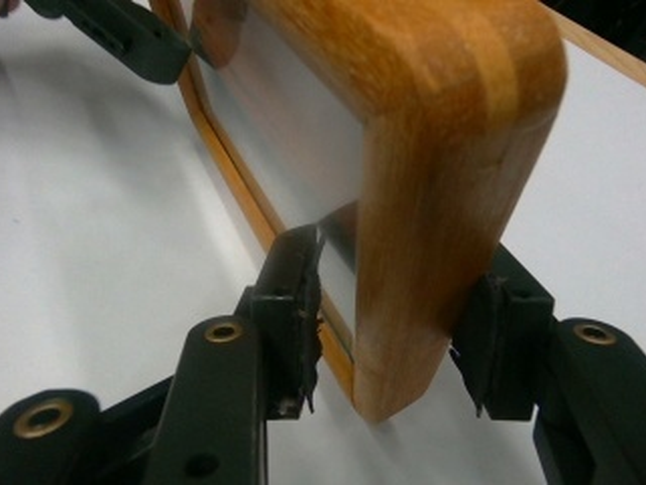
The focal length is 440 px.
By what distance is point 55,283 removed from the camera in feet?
0.556

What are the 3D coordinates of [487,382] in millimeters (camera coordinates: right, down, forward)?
(29, 25, 76)

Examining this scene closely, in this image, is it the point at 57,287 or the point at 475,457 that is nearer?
the point at 475,457

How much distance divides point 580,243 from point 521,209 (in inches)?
1.26

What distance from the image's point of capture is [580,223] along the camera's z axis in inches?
8.59

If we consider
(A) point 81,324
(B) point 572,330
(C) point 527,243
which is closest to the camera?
(B) point 572,330

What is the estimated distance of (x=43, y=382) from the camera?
0.481ft

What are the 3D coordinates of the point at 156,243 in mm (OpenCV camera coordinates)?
(-70, 0, 186)

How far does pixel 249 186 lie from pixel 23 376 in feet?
0.338

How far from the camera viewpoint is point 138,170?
0.211 m

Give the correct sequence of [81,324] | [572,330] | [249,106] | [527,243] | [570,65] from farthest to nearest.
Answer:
[570,65], [527,243], [81,324], [249,106], [572,330]

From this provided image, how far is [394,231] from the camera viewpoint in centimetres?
6.3

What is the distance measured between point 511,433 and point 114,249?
167mm

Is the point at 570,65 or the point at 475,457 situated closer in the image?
the point at 475,457

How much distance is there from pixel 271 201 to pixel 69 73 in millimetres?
176

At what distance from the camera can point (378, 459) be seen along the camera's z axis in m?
0.141

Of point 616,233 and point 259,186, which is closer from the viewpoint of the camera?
point 259,186

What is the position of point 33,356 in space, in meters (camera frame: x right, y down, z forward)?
(-0.098, 0.039, 0.151)

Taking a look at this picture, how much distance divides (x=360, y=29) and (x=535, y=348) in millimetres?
57

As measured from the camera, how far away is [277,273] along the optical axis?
0.081m

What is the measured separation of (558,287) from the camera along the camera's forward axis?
0.191 meters

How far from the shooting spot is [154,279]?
175 millimetres

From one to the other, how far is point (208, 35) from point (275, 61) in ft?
0.256
